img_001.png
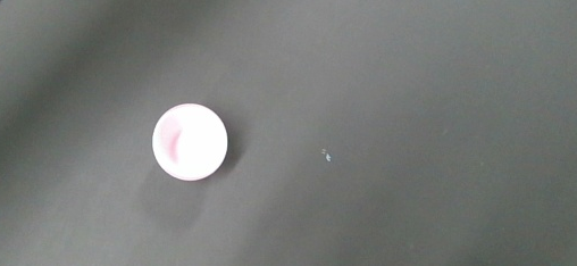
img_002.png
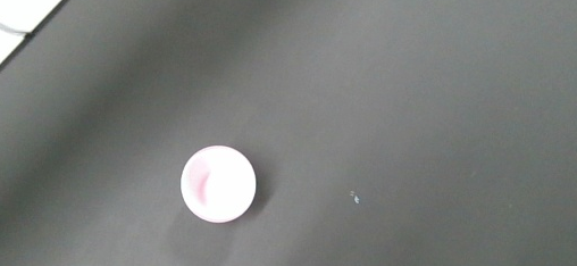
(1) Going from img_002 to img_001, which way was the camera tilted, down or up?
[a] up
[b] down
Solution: b
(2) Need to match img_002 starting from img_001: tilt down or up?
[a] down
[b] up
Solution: b
